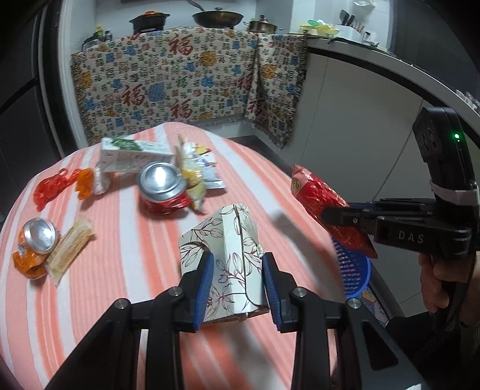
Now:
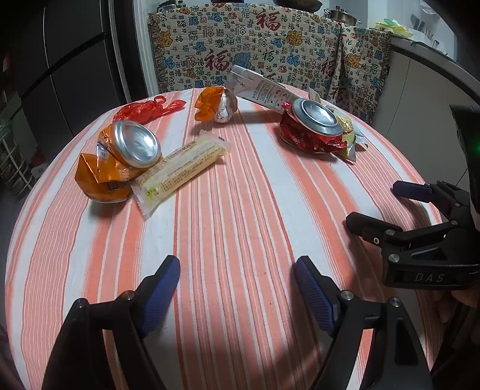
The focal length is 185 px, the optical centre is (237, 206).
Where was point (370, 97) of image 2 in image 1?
[287, 106]
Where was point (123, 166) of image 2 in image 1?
[36, 254]
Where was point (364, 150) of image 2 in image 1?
[225, 192]
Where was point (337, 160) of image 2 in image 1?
[188, 214]
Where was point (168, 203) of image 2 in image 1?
[66, 275]
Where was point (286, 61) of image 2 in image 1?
[200, 84]
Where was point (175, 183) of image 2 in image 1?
[66, 262]
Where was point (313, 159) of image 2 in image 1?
[162, 220]
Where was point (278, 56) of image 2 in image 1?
[192, 80]
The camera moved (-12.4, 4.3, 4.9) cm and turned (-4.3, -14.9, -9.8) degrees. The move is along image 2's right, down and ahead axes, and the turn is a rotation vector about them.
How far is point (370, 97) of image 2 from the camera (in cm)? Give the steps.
Same point in image 1: (287, 106)
Lens distortion: too large to triangulate
Depth ≈ 59.3 cm
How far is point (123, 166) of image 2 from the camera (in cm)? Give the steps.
Same point in image 1: (36, 254)
Lens distortion: too large to triangulate
Depth ≈ 13.2 cm
